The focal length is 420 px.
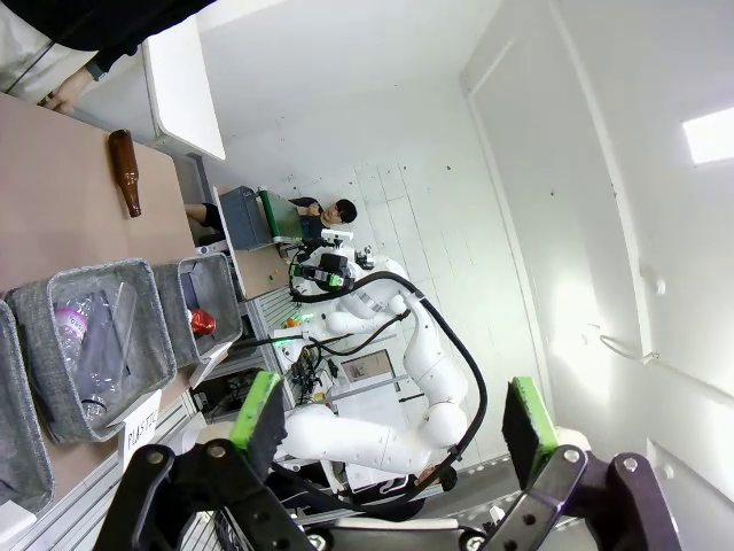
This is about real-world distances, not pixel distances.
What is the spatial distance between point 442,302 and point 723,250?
2.650m

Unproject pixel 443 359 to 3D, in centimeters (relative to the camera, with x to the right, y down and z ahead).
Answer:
(18.9, 19.3, 100.6)

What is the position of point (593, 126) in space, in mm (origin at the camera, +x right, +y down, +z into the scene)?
(1207, -825, 1881)

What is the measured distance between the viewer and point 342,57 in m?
2.628

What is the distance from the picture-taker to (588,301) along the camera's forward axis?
8.366 feet

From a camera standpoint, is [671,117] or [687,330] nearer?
[671,117]

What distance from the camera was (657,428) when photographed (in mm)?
1934

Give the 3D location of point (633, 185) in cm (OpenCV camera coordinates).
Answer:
(132.0, -47.7, 172.5)

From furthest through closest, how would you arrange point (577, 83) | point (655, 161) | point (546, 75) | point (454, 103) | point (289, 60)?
point (454, 103) > point (289, 60) > point (546, 75) > point (577, 83) > point (655, 161)

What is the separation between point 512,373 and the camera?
3.791 metres

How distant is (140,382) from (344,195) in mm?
3162

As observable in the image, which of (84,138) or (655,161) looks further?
(655,161)

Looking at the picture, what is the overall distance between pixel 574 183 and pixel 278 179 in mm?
2489

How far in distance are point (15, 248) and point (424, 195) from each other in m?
3.481

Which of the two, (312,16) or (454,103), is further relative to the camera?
(454,103)

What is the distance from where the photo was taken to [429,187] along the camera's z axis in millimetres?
3680

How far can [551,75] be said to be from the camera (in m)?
2.092

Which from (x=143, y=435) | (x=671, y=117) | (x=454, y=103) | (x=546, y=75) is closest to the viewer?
(x=143, y=435)

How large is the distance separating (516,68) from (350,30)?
1.152 m

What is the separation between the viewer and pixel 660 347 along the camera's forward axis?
1.823 metres

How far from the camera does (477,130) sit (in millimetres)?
3610

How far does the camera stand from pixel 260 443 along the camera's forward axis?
0.111 meters

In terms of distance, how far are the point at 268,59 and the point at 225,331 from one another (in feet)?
6.693
